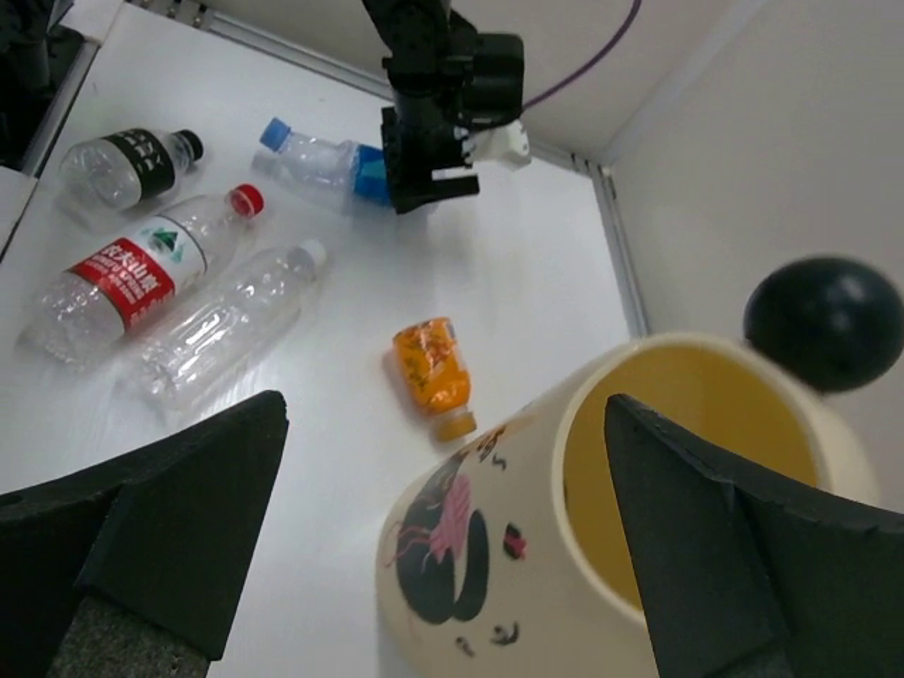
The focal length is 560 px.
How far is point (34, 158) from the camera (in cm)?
50.3
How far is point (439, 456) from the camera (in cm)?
55.5
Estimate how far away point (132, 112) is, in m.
0.58
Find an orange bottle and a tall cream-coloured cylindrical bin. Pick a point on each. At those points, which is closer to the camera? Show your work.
Orange bottle: at (428, 353), depth: about 53.7 cm
Tall cream-coloured cylindrical bin: at (506, 578), depth: about 31.6 cm
Comparison: 31.6 < 53.7
Closer to the camera: tall cream-coloured cylindrical bin
